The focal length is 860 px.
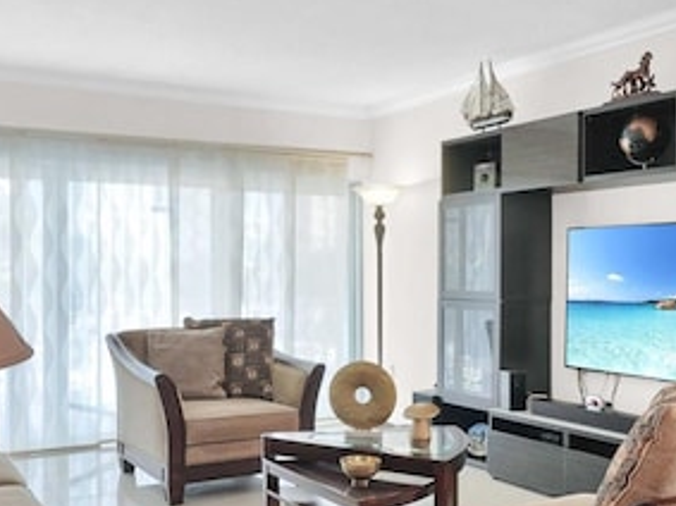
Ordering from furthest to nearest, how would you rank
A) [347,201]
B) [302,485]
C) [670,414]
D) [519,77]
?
1. [347,201]
2. [519,77]
3. [302,485]
4. [670,414]

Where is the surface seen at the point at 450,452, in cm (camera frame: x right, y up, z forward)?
(46, -81, 346)

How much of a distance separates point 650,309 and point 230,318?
262cm

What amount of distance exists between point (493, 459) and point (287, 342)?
2.10 m

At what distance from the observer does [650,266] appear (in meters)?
4.35

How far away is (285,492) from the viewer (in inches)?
154

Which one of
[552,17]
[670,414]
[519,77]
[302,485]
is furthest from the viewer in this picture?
[519,77]

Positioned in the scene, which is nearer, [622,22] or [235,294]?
[622,22]

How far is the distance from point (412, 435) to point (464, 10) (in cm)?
209

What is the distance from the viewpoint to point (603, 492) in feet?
6.68

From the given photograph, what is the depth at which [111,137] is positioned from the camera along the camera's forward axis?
5.76 m

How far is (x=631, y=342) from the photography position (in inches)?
175

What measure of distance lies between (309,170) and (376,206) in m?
0.59

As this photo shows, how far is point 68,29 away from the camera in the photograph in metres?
4.60

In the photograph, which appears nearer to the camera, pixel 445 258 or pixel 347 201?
pixel 445 258

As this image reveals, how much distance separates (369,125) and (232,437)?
312 cm

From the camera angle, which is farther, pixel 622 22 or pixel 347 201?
pixel 347 201

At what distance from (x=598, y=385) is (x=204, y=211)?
9.69 ft

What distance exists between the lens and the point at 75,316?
18.5ft

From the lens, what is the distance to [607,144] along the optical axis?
14.7 ft

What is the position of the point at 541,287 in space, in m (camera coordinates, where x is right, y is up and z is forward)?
(1.20, -0.21, 5.06)

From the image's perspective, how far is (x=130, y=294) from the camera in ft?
19.1

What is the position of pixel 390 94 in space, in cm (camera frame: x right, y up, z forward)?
(38, 114, 621)
